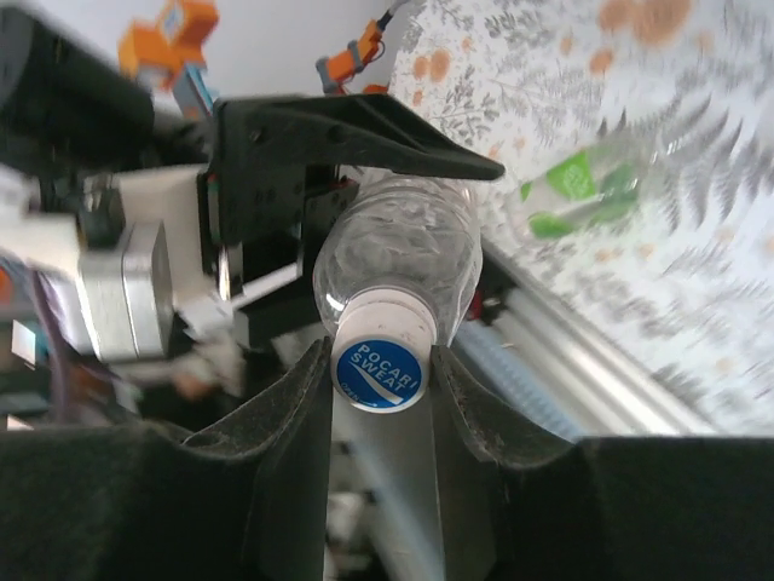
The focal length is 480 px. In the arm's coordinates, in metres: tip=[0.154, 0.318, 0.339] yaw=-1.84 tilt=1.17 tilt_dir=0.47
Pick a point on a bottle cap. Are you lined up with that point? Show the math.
Bottle cap: at (385, 338)
Spot straight below the gripper: (383, 349)
Error right in the picture ≈ 0.016 m
Error up in the picture ≈ 0.007 m
Picture right, in the arm's axes = (cos(yaw), sin(yaw)) = (cos(-1.84), sin(-1.84)) = (-0.266, -0.964)
Picture up, in the arm's axes = (-sin(yaw), cos(yaw)) = (0.964, -0.266)
Move = error right · picture right + error up · picture up = 0.016 · (-0.266, -0.964) + 0.007 · (0.964, -0.266) = (0.002, -0.017) m
Target = tip + move = (0.154, 0.318) + (0.002, -0.017) = (0.156, 0.301) m
Distance to move = √(0.002² + (-0.017)²) = 0.017 m
Lined up (within 0.02 m)? 0.017 < 0.02, so yes
